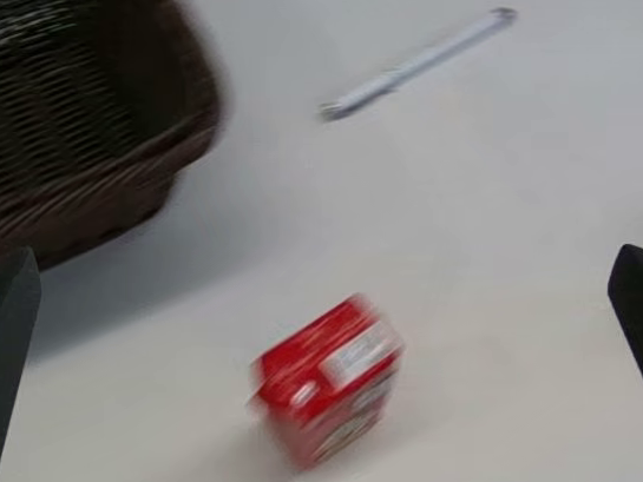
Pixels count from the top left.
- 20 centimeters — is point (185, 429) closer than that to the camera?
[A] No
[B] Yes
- A
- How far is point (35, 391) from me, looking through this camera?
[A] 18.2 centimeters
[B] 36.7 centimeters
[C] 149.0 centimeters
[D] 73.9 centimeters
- B
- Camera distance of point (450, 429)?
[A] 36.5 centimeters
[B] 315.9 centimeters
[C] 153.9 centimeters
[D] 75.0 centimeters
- A
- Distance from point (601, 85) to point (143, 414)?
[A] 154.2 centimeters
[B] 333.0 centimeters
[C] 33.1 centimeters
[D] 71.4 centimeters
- C
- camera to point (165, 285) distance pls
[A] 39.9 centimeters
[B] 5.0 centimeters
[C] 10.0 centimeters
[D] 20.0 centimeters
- A
